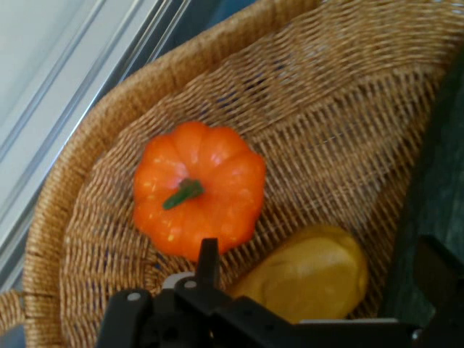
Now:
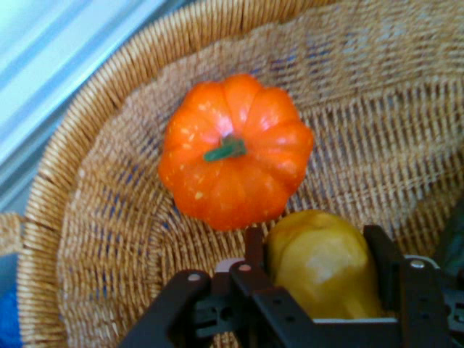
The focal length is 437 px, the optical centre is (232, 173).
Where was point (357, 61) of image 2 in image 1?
[292, 81]
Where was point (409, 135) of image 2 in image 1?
[356, 135]
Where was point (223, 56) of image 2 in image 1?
[169, 109]
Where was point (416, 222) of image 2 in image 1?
[381, 213]
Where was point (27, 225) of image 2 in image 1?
[25, 298]
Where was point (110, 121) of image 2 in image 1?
[83, 189]
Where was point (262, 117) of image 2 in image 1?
[212, 156]
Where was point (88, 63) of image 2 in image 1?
[63, 135]
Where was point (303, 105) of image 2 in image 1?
[255, 131]
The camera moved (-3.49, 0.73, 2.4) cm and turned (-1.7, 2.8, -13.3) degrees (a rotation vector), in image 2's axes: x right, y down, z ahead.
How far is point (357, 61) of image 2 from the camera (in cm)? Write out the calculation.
In image 1: (292, 81)
Lens distortion: small
Without the rotation = (292, 81) rotated by (1.7, -2.8, 13.3) degrees = (292, 82)
Shift in x = 292 - 357 = -65 px
Pixels from centre = 292 - 232 = 60 px
Depth = (focal length * move right - pixels from centre * move ahead) / shift = (437 * (-3.49) - 60 * 2.4) / (-65) = (-1525.13 - 144) / (-65) = -1669.13 / (-65) = 25.7 cm
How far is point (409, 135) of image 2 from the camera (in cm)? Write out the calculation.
In image 1: (356, 135)
Lens distortion: small
Without the rotation = (356, 135) rotated by (1.7, -2.8, 13.3) degrees = (340, 149)
Shift in x = 340 - 409 = -69 px
Pixels from centre = 340 - 232 = 108 px
Depth = (focal length * move right - pixels from centre * move ahead) / shift = (437 * (-3.49) - 108 * 2.4) / (-69) = (-1525.13 - 259.2) / (-69) = -1784.33 / (-69) = 25.9 cm
